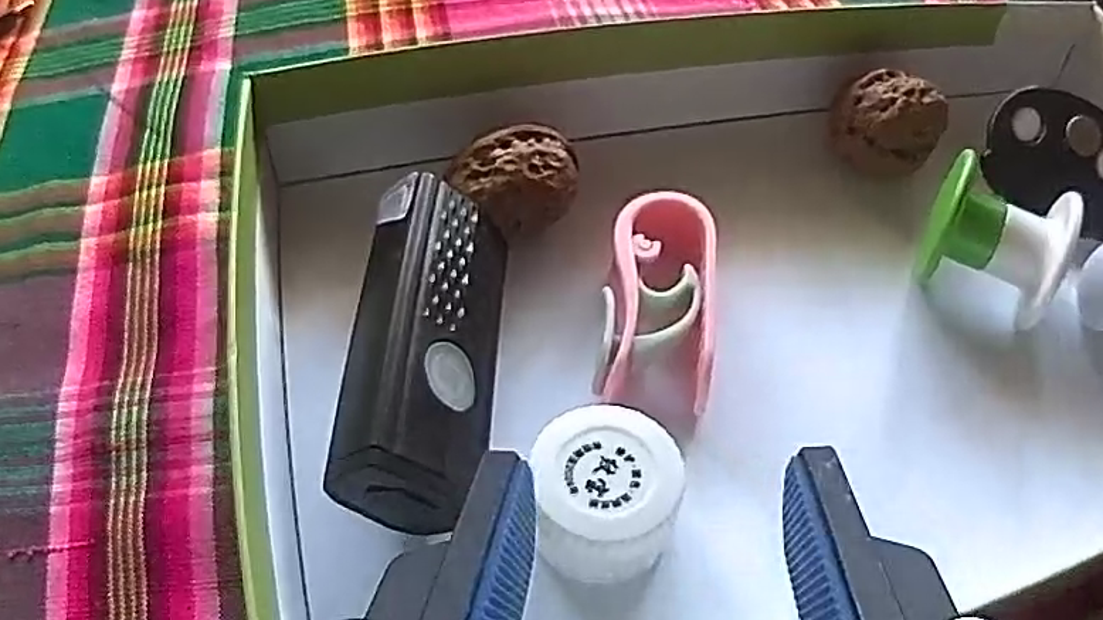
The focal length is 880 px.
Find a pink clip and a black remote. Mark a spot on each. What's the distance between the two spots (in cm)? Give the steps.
Pink clip: at (658, 288), depth ≈ 17.9 cm
Black remote: at (423, 346), depth ≈ 14.7 cm
Difference in the image plane ≈ 4.2 cm
Depth difference = 17.9 - 14.7 = 3.2 cm
Straight-line distance = √(difference in the image plane² + depth difference²) = √(4.2² + 3.2²) = 5.3 cm
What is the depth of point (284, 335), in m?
0.172
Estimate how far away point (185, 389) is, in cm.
16.3
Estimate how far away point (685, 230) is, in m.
0.185
